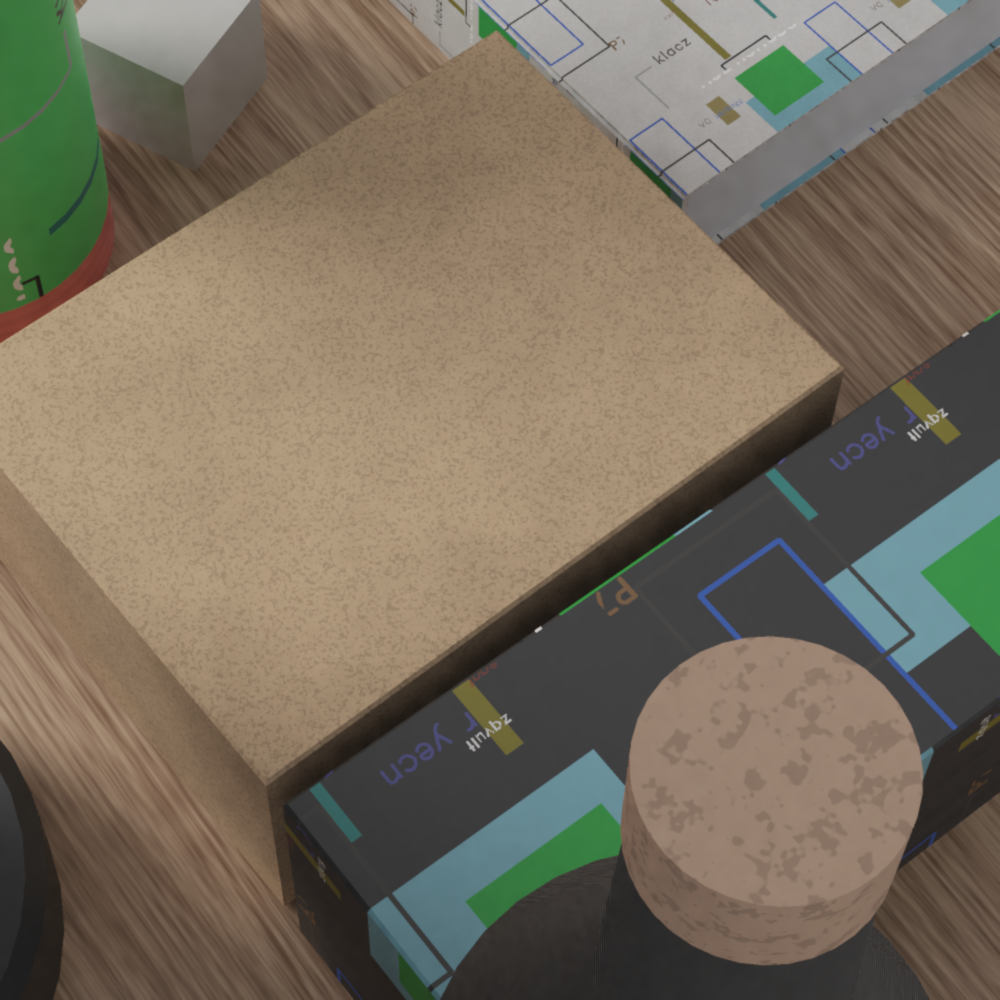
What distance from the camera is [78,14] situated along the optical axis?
2.166ft

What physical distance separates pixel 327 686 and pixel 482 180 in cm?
12.9

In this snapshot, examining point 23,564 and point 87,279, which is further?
point 87,279

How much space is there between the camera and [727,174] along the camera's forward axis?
2.135 feet

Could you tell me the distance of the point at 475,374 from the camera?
1.878ft

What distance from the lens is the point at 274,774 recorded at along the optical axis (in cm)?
52.6

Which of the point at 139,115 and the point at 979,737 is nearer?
the point at 979,737

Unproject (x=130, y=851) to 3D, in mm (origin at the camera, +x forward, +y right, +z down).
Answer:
(589, -81, 77)

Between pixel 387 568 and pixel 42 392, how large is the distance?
0.279ft

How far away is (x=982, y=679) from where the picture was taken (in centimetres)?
53.5

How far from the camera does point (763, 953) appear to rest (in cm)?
27.8

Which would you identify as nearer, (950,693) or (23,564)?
(950,693)

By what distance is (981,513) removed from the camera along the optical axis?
553mm

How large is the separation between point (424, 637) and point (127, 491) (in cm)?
7.1

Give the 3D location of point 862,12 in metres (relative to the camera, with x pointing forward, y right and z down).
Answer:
(0.667, 0.090, -0.121)

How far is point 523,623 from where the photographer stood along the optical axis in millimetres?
556

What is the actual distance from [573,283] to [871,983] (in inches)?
10.61

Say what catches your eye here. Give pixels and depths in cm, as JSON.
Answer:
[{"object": "cube", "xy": [172, 70], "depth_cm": 65.2}]
